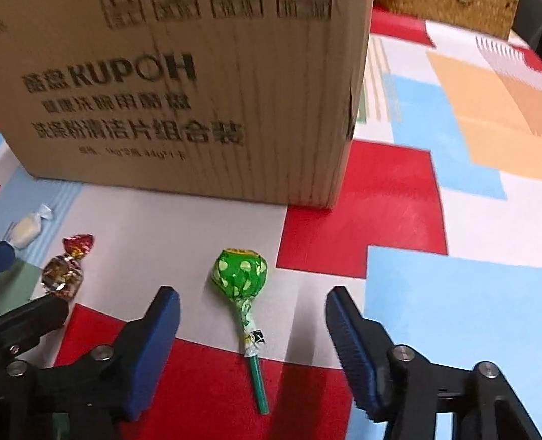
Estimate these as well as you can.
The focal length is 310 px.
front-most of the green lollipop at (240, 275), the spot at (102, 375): the spot at (102, 375)
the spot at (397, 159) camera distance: 20cm
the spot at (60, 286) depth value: 14cm
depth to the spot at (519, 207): 17cm
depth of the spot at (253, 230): 17cm
